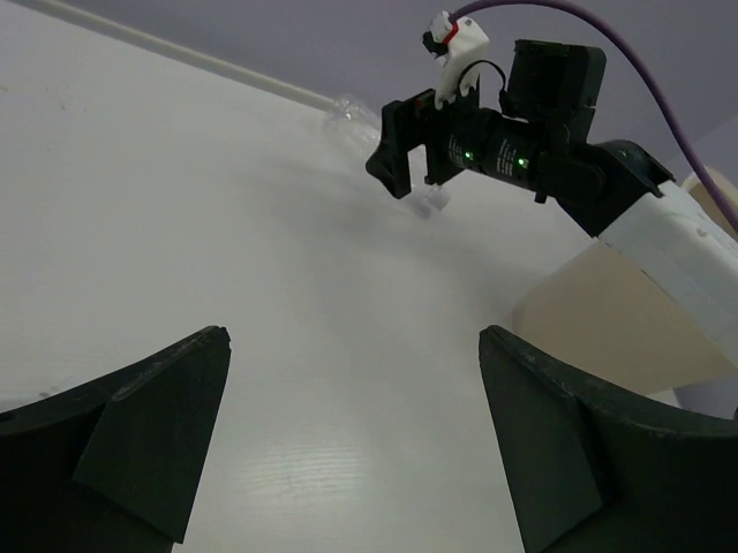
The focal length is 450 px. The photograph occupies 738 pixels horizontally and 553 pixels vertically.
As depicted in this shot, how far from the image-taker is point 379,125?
0.72m

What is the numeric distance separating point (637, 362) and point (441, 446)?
0.25 meters

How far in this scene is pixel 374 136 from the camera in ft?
2.29

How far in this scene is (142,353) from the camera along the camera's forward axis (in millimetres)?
391

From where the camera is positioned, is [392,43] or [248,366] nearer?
[248,366]

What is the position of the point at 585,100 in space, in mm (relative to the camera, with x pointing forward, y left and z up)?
(352, -167, 143)

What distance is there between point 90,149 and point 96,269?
0.473 feet

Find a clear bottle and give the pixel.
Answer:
(348,112)

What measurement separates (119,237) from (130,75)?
237 mm

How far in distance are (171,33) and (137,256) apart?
0.35m

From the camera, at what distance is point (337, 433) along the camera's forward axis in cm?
43.7

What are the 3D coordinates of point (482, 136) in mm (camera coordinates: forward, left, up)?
(407, -100, 133)

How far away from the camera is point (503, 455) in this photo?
12.5 centimetres

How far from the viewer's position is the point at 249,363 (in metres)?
0.43

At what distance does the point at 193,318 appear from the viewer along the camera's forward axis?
0.43 metres

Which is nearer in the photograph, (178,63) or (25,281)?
(25,281)

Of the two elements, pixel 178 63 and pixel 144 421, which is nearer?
pixel 144 421

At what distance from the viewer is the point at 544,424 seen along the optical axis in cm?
9.5
